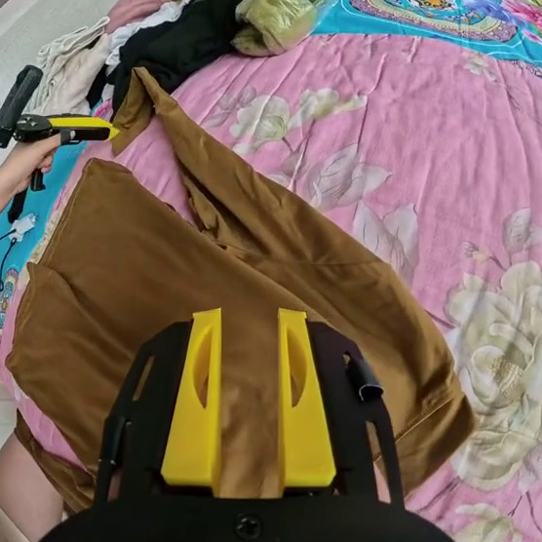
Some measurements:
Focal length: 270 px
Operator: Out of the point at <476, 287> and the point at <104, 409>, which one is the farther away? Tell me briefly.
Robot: The point at <104, 409> is farther.
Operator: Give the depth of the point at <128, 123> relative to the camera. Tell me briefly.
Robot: 48 cm.
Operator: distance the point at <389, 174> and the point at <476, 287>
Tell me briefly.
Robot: I'd say 15 cm.
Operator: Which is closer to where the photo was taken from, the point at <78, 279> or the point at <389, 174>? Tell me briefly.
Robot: It's the point at <389, 174>.
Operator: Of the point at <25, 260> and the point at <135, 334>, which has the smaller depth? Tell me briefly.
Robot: The point at <135, 334>, by the look of it.
